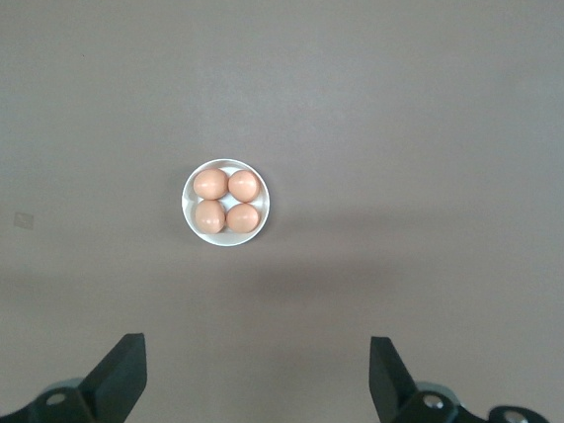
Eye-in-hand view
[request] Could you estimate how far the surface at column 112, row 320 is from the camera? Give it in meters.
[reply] Maybe 0.601 m.
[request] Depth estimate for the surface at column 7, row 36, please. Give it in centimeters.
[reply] Roughly 53.9 cm from the viewpoint.
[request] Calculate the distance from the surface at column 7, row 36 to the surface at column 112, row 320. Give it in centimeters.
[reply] I get 44.2 cm.
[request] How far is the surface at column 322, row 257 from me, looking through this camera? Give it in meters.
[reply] About 0.576 m.
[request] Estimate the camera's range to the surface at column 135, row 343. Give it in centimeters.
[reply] That's 14.1 cm.
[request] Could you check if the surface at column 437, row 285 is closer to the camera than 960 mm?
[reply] Yes.
